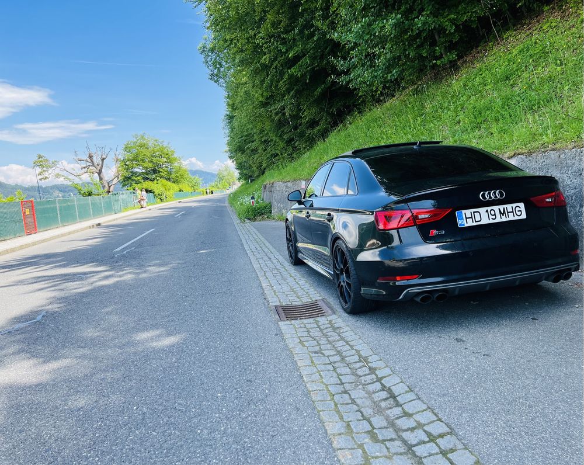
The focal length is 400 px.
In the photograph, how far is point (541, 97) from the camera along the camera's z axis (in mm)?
6422

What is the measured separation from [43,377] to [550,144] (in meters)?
6.05

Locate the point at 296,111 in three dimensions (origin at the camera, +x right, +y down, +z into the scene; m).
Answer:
(0.24, -5.90, 19.34)

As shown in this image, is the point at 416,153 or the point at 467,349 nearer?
the point at 467,349

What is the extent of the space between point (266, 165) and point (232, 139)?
974 cm

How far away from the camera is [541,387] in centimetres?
246

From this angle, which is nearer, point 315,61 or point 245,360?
point 245,360

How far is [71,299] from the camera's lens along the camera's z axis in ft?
18.7

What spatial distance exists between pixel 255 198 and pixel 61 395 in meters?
21.7

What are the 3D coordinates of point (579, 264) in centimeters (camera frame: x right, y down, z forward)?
(260, 29, 358)

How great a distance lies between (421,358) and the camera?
3002mm

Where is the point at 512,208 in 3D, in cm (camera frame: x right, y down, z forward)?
(185, -20, 332)

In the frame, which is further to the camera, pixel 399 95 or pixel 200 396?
pixel 399 95

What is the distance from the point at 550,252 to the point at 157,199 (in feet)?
238

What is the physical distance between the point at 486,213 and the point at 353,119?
13.7 m

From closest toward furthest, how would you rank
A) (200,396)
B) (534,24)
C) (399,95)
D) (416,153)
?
(200,396)
(416,153)
(534,24)
(399,95)

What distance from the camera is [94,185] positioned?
2395 inches

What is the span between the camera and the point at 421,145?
177 inches

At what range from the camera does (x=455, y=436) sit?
2090mm

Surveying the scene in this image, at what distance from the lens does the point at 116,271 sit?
7668 mm

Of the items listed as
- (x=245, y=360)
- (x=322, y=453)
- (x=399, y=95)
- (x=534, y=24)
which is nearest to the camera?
(x=322, y=453)

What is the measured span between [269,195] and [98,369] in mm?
18087

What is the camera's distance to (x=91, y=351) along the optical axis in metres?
3.68
